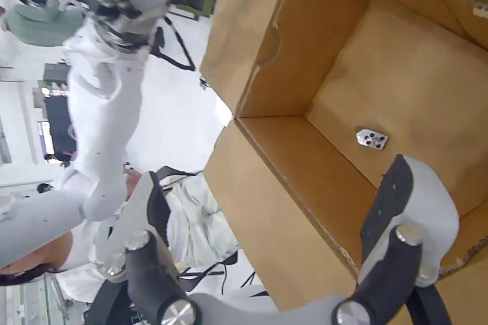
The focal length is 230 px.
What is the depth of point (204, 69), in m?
0.380
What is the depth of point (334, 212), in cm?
28.7
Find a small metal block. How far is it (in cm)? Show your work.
Location: (369, 138)
Edge pixels: (356, 134), (385, 143)
Size in the image = √((385 − 356)² + (143 − 134)²) = 30 px
Physical size ≈ 4.4 cm
Depth = focal length × physical size ÷ size in the image = 230 × 4.4 ÷ 30 = 33.7 cm
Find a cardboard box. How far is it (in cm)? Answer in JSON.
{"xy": [329, 39], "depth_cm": 33.9}
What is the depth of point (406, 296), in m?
0.063
